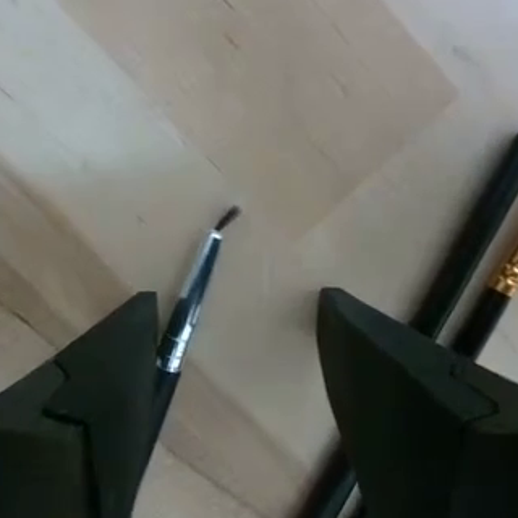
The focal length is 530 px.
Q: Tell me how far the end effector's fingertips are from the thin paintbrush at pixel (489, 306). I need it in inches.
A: 1.8
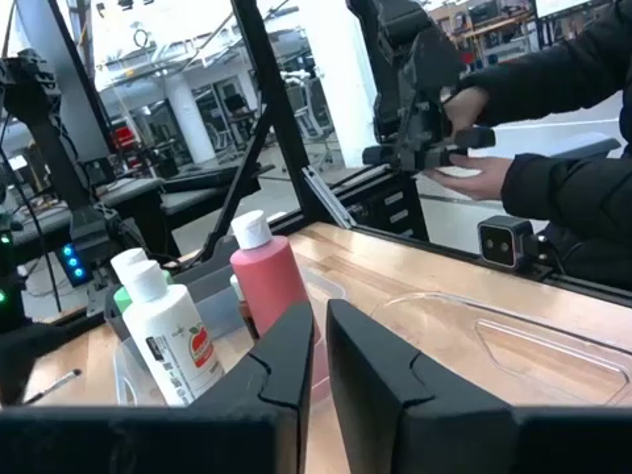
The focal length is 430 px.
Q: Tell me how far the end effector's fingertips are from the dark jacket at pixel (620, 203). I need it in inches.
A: 17.5
